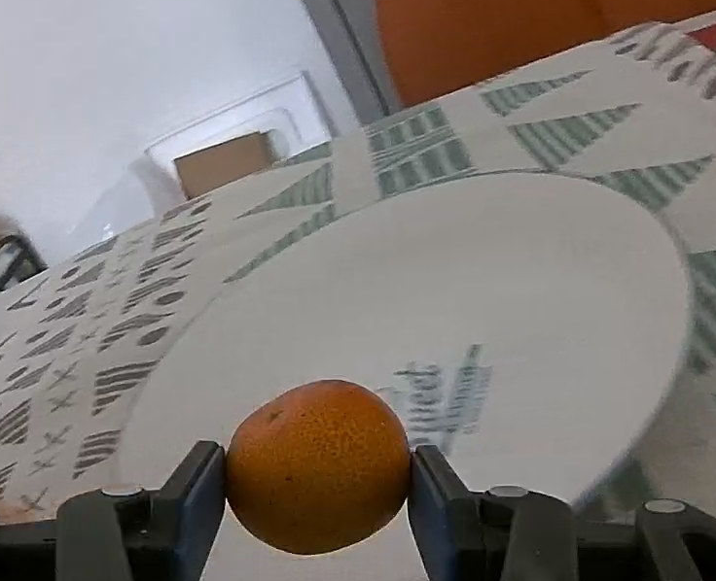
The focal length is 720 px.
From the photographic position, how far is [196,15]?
1.634m

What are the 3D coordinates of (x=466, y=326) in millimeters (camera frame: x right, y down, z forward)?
(42, 14, 281)

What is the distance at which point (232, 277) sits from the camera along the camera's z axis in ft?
1.375

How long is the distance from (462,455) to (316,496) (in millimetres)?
118

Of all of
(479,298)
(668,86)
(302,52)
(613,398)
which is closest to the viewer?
(613,398)

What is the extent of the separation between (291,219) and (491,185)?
179mm

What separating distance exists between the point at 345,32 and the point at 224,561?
1611 millimetres

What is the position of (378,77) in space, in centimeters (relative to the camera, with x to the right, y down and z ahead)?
(5.4, -51.9, 171.6)

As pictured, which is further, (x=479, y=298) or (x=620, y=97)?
(x=620, y=97)

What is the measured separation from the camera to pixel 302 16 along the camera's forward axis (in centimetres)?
163.8

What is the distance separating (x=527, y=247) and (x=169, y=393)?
15.2cm

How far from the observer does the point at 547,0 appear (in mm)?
712

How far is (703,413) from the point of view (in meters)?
0.204

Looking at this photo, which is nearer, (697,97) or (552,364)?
(552,364)

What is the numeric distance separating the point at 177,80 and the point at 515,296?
1.620 m

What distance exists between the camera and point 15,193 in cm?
187.1

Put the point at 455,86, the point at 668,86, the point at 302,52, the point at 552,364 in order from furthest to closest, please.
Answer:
the point at 302,52 > the point at 455,86 > the point at 668,86 > the point at 552,364

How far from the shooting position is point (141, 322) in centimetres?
40.9

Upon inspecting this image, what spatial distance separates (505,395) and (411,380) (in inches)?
1.67

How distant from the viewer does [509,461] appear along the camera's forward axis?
0.217 m

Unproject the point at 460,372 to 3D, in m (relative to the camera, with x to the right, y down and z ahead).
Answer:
(0.038, 0.030, 0.264)

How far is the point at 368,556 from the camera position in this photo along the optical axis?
20.0 centimetres
